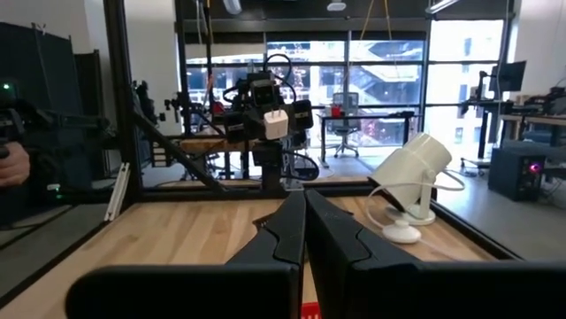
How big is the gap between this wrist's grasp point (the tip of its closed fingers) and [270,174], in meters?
0.654

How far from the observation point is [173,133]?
2.329 meters

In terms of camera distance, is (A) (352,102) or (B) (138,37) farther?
(A) (352,102)

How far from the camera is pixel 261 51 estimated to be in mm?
4303

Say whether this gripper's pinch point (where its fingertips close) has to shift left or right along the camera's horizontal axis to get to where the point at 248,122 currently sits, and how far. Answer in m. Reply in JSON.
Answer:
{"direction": "left", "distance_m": 0.076}

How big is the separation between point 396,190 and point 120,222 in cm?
59.5

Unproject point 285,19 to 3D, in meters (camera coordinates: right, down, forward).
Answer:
(0.062, -1.999, 4.188)

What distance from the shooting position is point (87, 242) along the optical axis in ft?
1.804

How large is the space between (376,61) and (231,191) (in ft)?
13.483

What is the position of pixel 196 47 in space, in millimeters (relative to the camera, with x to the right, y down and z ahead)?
(-1100, -1433, 3753)

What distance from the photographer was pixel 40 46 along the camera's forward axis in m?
2.797

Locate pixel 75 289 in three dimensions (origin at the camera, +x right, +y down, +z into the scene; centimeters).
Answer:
(-2.6, 1.7, 3.6)

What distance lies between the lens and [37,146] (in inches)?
28.81

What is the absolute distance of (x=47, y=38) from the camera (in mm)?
2886

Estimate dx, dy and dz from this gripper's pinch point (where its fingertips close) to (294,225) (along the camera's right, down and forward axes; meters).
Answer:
(-0.007, -0.001, -0.033)

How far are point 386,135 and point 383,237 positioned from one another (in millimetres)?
4187

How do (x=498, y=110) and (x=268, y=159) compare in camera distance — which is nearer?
(x=268, y=159)

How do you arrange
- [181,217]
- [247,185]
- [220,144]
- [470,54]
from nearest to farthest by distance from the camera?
1. [181,217]
2. [247,185]
3. [220,144]
4. [470,54]

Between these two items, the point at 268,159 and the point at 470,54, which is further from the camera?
the point at 470,54

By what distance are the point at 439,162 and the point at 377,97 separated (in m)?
4.057

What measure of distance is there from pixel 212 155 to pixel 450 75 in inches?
151.44

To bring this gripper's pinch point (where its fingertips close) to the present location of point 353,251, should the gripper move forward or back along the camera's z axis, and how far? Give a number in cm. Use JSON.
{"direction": "back", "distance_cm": 4.7}

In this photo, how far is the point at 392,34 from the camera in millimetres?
4169

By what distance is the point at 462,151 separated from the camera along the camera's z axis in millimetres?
3908

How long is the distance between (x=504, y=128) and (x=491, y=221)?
1667 millimetres

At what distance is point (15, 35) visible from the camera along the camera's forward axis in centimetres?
257.1

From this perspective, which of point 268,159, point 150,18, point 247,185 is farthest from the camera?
point 150,18
